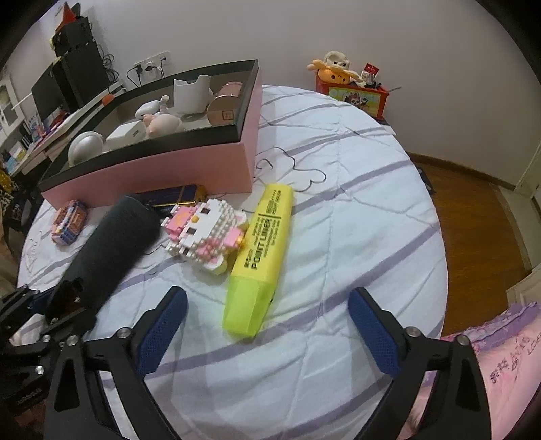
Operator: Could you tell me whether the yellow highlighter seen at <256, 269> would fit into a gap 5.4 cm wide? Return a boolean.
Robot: True
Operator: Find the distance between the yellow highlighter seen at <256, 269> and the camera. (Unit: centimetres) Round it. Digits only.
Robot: 11
